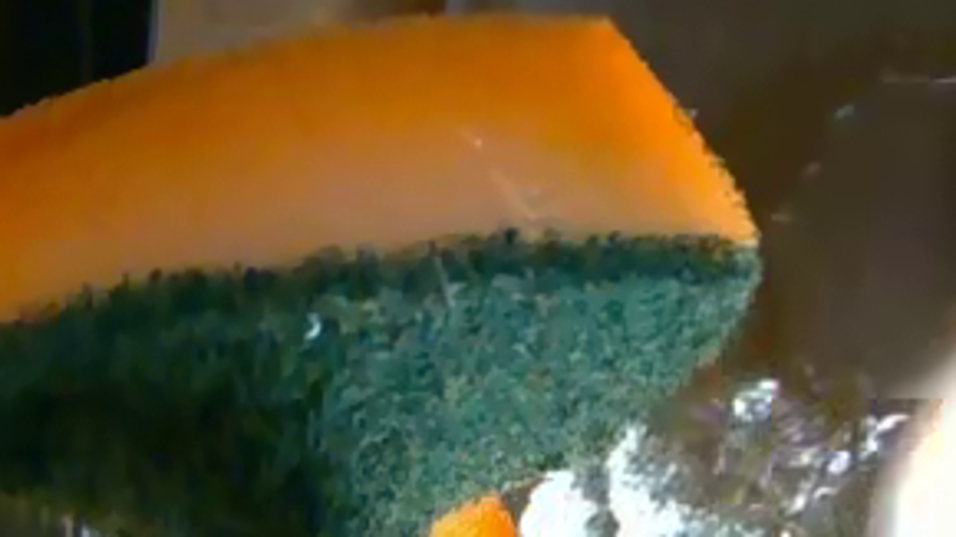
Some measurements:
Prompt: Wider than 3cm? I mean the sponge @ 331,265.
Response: yep

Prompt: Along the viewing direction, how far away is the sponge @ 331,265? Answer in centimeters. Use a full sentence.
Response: The sponge @ 331,265 is at a depth of 6.5cm.

